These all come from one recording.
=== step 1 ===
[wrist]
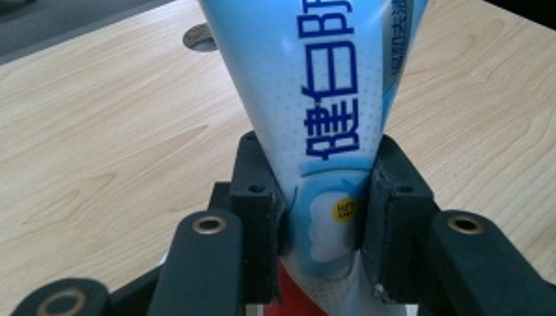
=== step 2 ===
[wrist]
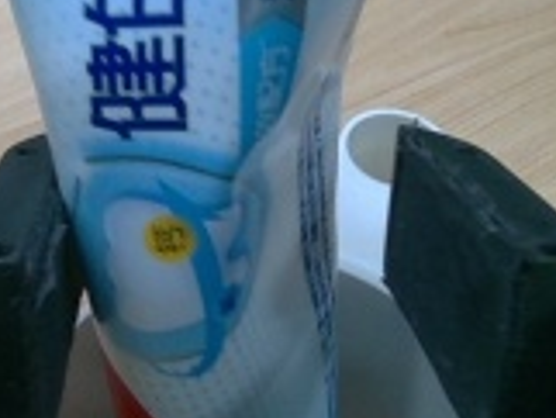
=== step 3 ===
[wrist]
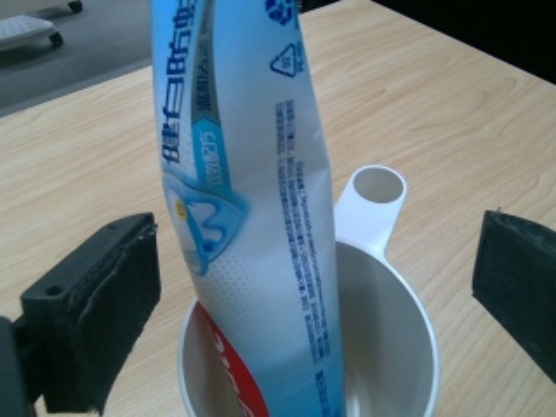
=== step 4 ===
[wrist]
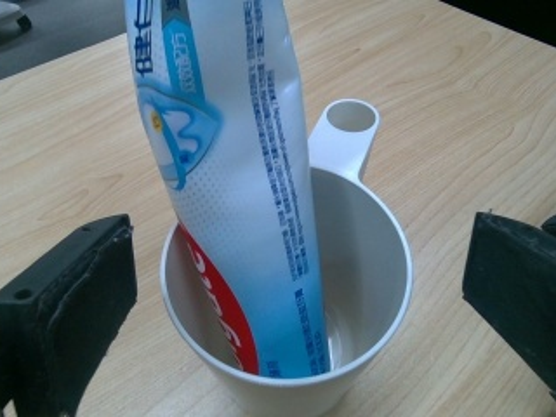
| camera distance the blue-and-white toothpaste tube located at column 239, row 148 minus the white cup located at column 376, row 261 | -1.4 inches |
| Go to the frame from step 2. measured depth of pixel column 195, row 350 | 3.2 inches |
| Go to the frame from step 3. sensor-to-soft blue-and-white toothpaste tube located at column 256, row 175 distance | 3.6 inches |
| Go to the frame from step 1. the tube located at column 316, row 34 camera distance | 2.9 inches |
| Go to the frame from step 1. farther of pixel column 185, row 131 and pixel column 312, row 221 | pixel column 185, row 131 |
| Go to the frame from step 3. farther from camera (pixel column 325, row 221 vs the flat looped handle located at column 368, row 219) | the flat looped handle located at column 368, row 219 |
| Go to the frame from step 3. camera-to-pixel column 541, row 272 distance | 2.9 inches |
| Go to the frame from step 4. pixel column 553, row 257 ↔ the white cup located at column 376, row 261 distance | 2.7 inches |
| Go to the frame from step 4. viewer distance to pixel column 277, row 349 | 5.1 inches |
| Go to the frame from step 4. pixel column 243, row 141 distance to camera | 4.0 inches |
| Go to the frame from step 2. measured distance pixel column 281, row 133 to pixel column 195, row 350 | 1.0 inches |
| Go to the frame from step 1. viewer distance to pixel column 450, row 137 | 11.2 inches |
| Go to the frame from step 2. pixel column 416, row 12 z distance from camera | 13.4 inches |
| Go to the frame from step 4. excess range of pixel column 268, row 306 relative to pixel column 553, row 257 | 2.0 inches |
